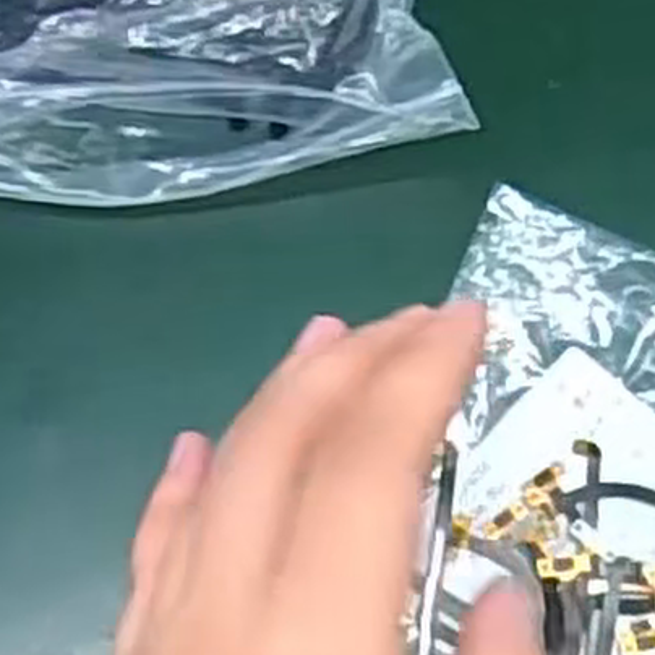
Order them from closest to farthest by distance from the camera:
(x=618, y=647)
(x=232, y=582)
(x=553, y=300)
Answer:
(x=232, y=582) → (x=618, y=647) → (x=553, y=300)

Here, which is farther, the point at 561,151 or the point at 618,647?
the point at 561,151

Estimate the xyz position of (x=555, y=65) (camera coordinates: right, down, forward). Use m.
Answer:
(0.059, -0.068, 0.324)

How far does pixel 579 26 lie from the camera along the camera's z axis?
1.076 ft

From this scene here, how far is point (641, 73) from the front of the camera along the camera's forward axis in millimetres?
323

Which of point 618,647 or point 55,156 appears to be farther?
point 55,156

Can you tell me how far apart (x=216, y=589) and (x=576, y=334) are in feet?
0.403

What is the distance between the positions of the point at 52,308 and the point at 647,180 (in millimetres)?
149

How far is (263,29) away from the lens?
29.1cm

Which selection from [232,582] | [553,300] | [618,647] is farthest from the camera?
[553,300]

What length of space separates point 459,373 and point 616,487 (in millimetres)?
82

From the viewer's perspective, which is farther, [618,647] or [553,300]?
[553,300]

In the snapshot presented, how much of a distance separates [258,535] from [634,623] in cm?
10.1

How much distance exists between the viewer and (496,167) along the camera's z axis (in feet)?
1.033

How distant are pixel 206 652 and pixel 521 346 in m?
0.123

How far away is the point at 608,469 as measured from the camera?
278 mm

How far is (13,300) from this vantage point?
11.71 inches

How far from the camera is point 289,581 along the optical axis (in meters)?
0.194

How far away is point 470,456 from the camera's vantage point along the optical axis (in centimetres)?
27.8

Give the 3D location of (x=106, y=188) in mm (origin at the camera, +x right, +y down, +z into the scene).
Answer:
(-52, -33, 292)

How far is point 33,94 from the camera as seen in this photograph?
0.879 ft

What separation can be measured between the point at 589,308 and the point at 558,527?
5.1 cm

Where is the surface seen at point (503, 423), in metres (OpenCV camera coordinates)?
(0.038, 0.021, 0.281)
